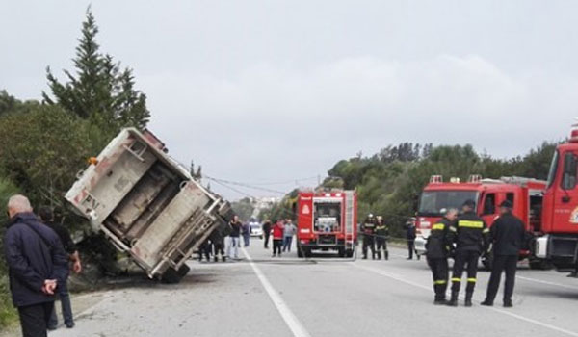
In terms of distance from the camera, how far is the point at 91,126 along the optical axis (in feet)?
71.6

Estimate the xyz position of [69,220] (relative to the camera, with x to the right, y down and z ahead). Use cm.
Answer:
(-526, 126, 1783)

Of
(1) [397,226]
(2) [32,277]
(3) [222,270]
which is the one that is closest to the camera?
(2) [32,277]

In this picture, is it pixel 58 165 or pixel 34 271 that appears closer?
pixel 34 271

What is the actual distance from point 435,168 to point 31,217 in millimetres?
49452

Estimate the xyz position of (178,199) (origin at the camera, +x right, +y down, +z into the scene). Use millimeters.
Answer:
(-2405, 683, 16188)

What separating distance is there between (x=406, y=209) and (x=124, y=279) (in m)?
37.8

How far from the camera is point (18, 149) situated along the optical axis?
17125 mm

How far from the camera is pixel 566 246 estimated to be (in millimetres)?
14898

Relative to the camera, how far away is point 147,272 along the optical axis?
613 inches

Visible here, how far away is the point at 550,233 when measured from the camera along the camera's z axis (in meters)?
15.1

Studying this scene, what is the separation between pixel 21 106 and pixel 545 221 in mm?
45664

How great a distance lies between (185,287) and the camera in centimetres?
1628

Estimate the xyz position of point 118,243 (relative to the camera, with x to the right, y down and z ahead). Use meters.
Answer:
(-3.54, 1.55, 15.44)

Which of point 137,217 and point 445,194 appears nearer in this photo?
point 137,217

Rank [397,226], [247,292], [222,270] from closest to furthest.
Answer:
[247,292], [222,270], [397,226]

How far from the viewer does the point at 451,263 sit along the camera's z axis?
25.0m

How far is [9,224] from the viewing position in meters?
6.80

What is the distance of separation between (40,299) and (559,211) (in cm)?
1152

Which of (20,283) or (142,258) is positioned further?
(142,258)

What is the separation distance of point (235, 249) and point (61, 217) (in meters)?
10.4

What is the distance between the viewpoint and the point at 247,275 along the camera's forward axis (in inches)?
760

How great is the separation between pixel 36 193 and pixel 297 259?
1256 cm
